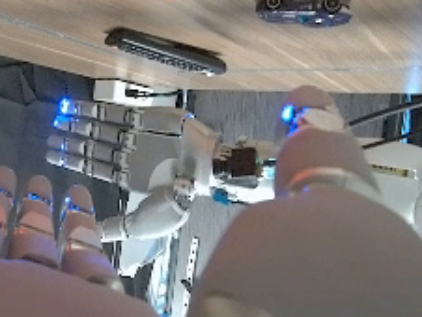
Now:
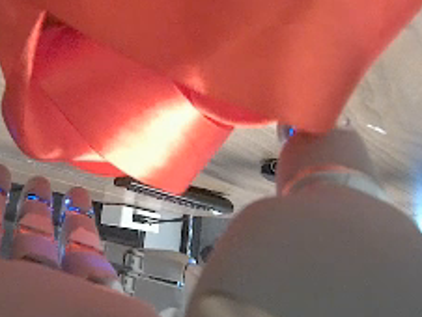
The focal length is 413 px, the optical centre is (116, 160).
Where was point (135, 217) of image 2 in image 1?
[128, 92]
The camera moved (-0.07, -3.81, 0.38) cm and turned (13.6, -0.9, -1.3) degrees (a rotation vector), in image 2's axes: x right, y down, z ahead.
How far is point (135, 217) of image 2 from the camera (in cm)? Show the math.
Same point in image 1: (128, 92)
Lens distortion: small, but non-square pixels can throw off triangulation
Estimated depth ≈ 97.2 cm
